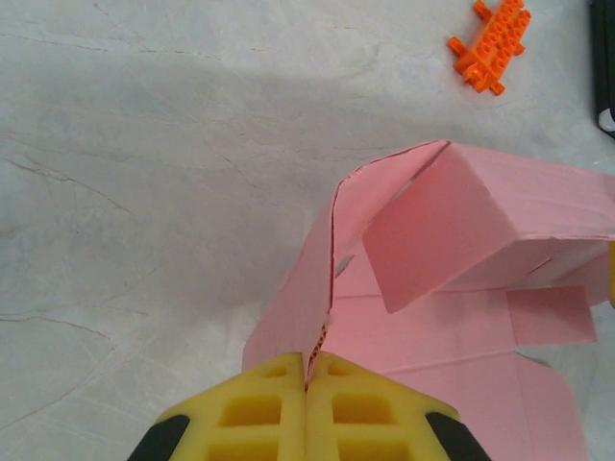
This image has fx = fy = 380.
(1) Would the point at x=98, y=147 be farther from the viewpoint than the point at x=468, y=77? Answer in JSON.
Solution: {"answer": false}
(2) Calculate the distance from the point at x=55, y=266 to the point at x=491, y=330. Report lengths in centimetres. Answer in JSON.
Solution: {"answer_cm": 24}
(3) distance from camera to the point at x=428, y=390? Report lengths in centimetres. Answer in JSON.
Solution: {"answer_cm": 21}
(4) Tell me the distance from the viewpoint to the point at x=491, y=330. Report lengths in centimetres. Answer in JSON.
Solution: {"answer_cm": 24}
